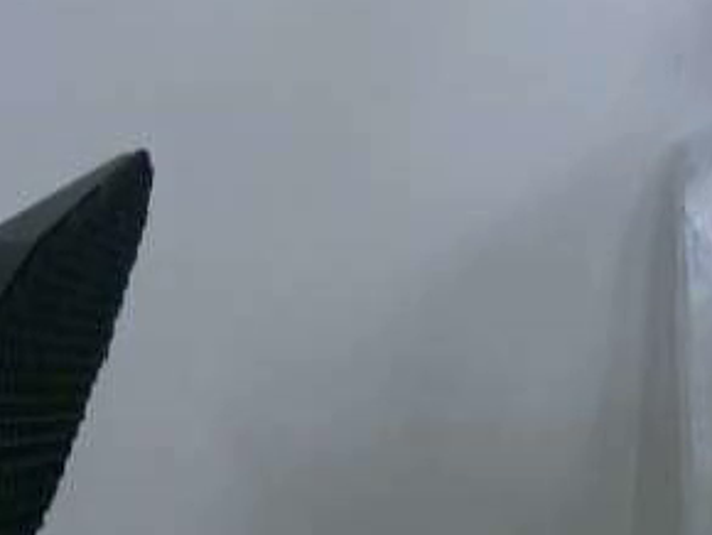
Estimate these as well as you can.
Comparing how far pixel (128, 18) and pixel (524, 487) are from the camera, the nearer is pixel (128, 18).
In this image, the depth of pixel (160, 273) is roughly 451 millimeters.
From pixel (524, 487) to pixel (381, 388) it is 100 millimeters.
